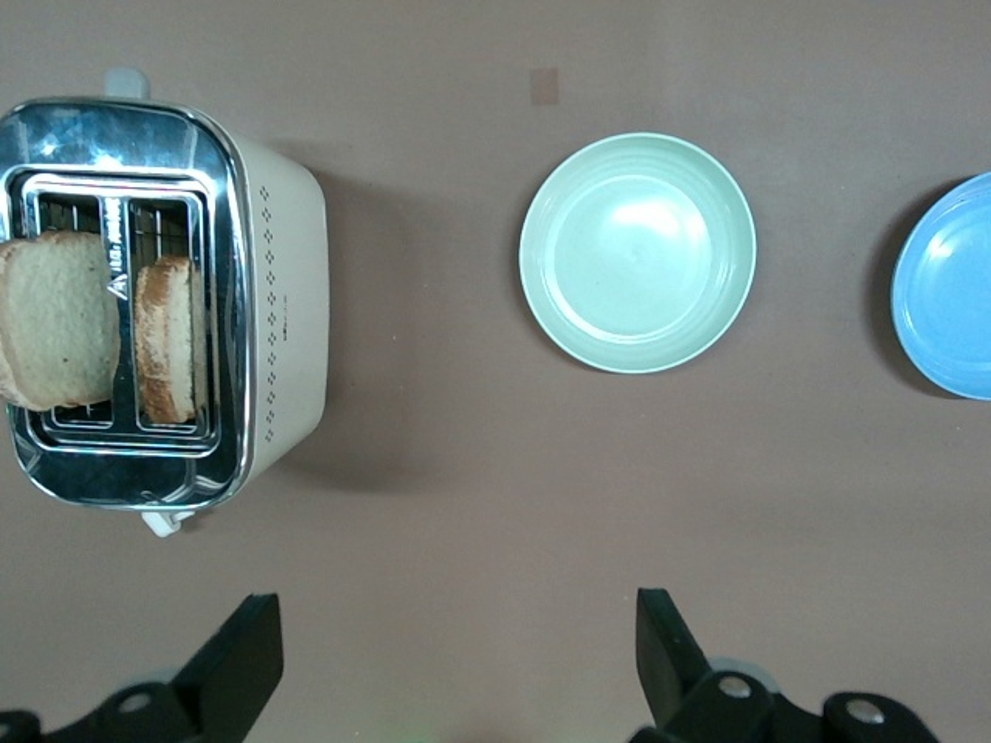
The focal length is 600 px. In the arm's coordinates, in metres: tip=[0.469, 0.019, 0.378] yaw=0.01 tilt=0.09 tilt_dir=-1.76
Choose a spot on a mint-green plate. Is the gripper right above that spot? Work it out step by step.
Mint-green plate: pixel (638, 246)
Going straight down, the gripper lands at: (496, 371)
Error right in the picture ≈ 0.124 m
Error up in the picture ≈ 0.108 m
Picture right, in the arm's axes = (cos(yaw), sin(yaw)) = (cos(0.01), sin(0.01)) = (1.000, 0.010)
Picture up, in the arm's axes = (-sin(yaw), cos(yaw)) = (-0.010, 1.000)
Move = error right × picture right + error up × picture up = 0.124 × (1.000, 0.010) + 0.108 × (-0.010, 1.000) = (0.123, 0.109) m
Goal = tip + move = (0.469, 0.019) + (0.123, 0.109) = (0.592, 0.128) m
Length of the move = √(0.123² + 0.109²) = 0.164 m
Lined up (within 0.02 m)? 0.164 ≥ 0.02, so no
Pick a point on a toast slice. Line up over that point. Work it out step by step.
Toast slice: pixel (59, 318)
Going straight down, the gripper lands at: (496, 371)
Error right in the picture ≈ -0.248 m
Error up in the picture ≈ 0.068 m
Picture right, in the arm's axes = (cos(yaw), sin(yaw)) = (cos(0.01), sin(0.01)) = (1.000, 0.010)
Picture up, in the arm's axes = (-sin(yaw), cos(yaw)) = (-0.010, 1.000)
Move = error right × picture right + error up × picture up = -0.248 × (1.000, 0.010) + 0.068 × (-0.010, 1.000) = (-0.249, 0.066) m
Goal = tip + move = (0.469, 0.019) + (-0.249, 0.066) = (0.220, 0.085) m
Length of the move = √((-0.249)² + 0.066²) = 0.258 m
Lined up before moving (within 0.02 m)? 0.258 ≥ 0.02, so no
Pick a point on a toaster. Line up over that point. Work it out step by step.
Toaster: pixel (121, 166)
Going straight down, the gripper lands at: (496, 371)
Error right in the picture ≈ -0.207 m
Error up in the picture ≈ 0.153 m
Picture right, in the arm's axes = (cos(yaw), sin(yaw)) = (cos(0.01), sin(0.01)) = (1.000, 0.010)
Picture up, in the arm's axes = (-sin(yaw), cos(yaw)) = (-0.010, 1.000)
Move = error right × picture right + error up × picture up = -0.207 × (1.000, 0.010) + 0.153 × (-0.010, 1.000) = (-0.209, 0.151) m
Goal = tip + move = (0.469, 0.019) + (-0.209, 0.151) = (0.260, 0.170) m
Length of the move = √((-0.209)² + 0.151²) = 0.258 m
Lined up before moving (within 0.02 m)? 0.258 ≥ 0.02, so no
